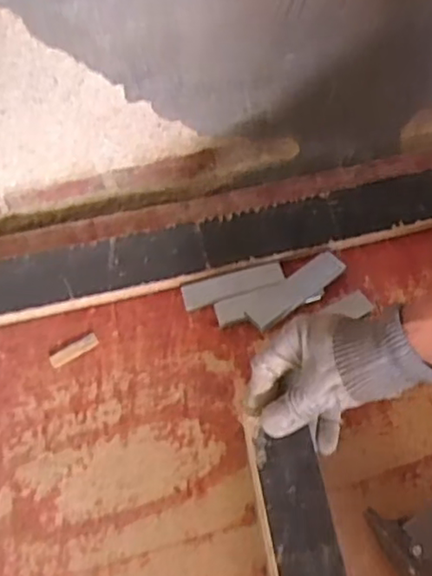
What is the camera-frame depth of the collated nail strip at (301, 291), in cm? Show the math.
Edges: (249, 319), (341, 260)
True span across the line of sight ≈ 10.7 cm
Apparent span = sqrt((341 - 249)^2 + (319 - 260)^2) = 109 px
Focal length ≈ 640 px
Distance from the camera = focal length * true span / apparent span = 640 * 10.7 / 109 = 62.8 cm
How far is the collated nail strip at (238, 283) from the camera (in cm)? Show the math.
Edges: (182, 299), (282, 268)
True span across the line of sight ≈ 10.4 cm
Apparent span = sqrt((282 - 182)^2 + (299 - 268)^2) = 105 px
Distance from the camera = focal length * true span / apparent span = 640 * 10.4 / 105 = 63.4 cm
